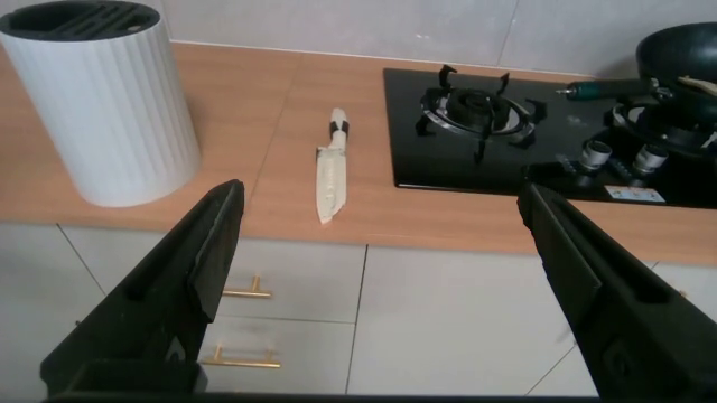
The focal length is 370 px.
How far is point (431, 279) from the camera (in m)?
0.586
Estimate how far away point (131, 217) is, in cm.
45.2
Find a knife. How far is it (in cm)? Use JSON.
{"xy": [332, 177], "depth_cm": 51.6}
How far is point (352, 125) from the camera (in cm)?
64.4
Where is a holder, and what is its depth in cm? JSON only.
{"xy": [101, 101], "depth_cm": 36.7}
